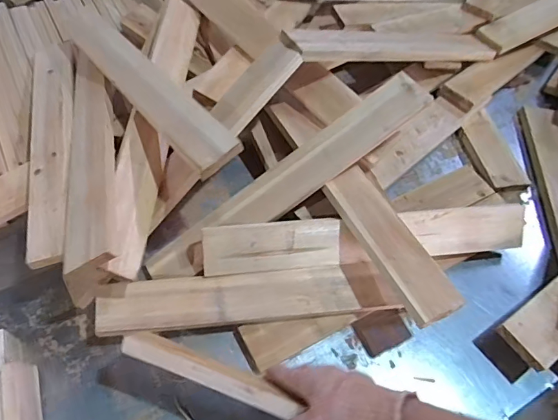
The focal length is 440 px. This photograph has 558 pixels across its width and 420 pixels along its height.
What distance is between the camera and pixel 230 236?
625mm

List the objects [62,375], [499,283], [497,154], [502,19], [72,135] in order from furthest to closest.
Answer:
[502,19], [497,154], [499,283], [72,135], [62,375]

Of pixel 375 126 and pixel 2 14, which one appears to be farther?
pixel 2 14

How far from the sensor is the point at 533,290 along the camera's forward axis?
29.52 inches

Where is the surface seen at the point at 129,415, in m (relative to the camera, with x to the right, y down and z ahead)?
(-0.202, 0.273, 0.578)

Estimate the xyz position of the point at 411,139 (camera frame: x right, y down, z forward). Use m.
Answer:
(0.244, -0.134, 0.850)

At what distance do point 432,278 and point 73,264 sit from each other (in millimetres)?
460

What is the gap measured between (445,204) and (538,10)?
0.540m

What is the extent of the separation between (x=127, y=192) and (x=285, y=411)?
34.1cm

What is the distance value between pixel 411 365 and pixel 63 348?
1.643 feet

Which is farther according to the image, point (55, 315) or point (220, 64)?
point (220, 64)

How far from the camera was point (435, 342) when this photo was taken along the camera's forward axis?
2.265ft

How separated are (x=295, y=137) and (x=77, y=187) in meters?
0.356

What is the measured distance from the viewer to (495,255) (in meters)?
0.774

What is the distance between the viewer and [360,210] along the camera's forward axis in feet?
2.158

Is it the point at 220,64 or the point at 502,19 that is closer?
the point at 220,64

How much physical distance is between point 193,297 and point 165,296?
3.9cm

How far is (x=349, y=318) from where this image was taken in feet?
2.159

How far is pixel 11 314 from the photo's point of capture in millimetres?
627

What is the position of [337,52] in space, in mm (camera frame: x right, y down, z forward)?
(90, -255, 711)

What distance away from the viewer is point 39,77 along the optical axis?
0.764m

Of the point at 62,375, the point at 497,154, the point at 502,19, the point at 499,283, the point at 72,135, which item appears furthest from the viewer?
the point at 502,19

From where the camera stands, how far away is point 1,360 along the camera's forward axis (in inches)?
20.96
